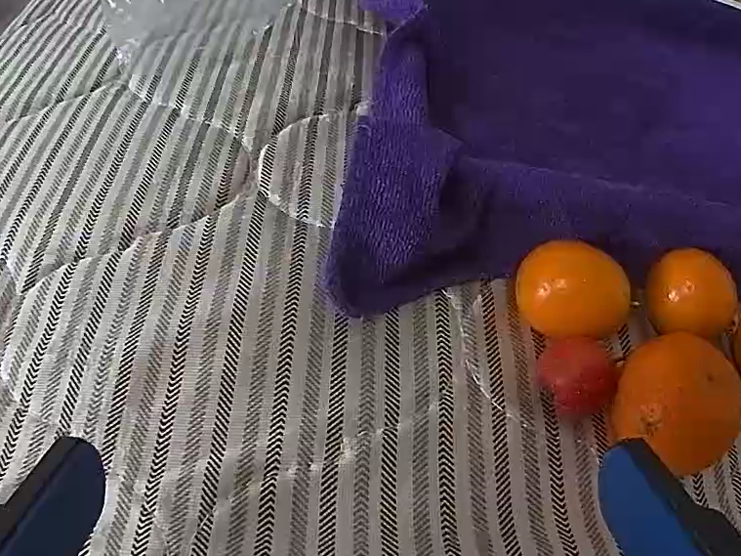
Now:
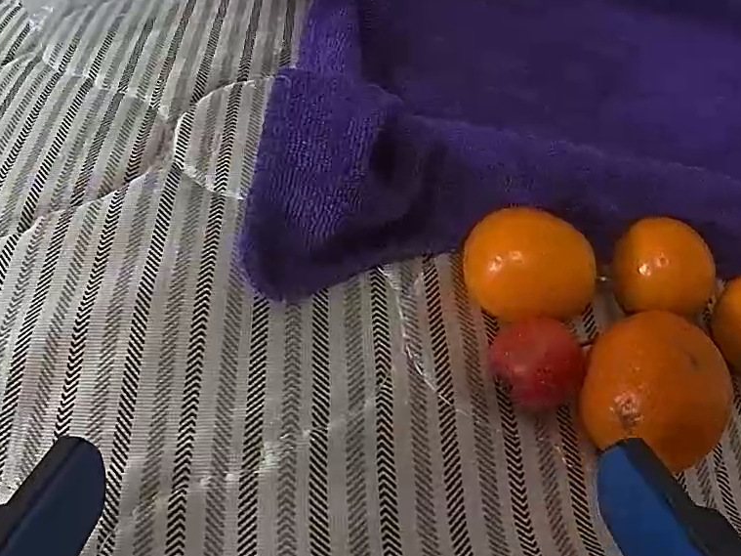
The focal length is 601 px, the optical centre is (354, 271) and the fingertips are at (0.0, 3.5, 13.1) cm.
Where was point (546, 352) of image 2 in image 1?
[583, 367]
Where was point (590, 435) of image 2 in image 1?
[619, 440]
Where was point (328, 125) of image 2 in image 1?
[403, 170]
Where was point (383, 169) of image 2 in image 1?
[448, 206]
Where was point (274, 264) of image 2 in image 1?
[354, 286]
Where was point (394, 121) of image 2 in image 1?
[458, 164]
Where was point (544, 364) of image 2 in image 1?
[581, 378]
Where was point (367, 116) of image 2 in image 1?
[435, 161]
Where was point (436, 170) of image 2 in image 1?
[493, 204]
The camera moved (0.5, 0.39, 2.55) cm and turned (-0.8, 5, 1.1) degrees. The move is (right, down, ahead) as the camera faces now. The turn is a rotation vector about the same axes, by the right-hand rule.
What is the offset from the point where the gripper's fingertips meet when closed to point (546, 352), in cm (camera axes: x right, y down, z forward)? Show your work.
Same point in image 1: (583, 367)
Lens distortion: too large to triangulate
Depth ≈ 14.0 cm
Right of the camera ≈ 4.7 cm
Down from the camera ≈ 1.9 cm
From the fingertips = (right, down, depth) - fingertips = (4.7, 1.9, 14.0) - (0.0, 3.5, 13.1) = (4.7, -1.6, 0.9) cm
Between the fingers? maybe
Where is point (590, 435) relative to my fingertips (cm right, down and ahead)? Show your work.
Same point in image 1: (619, 440)
Lens distortion: too large to triangulate
Depth ≈ 13.6 cm
Right of the camera ≈ 5.8 cm
Down from the camera ≈ 4.0 cm
From the fingertips = (right, down, depth) - fingertips = (5.8, 4.0, 13.6) - (0.0, 3.5, 13.1) = (5.8, 0.5, 0.5) cm
Between the fingers? no
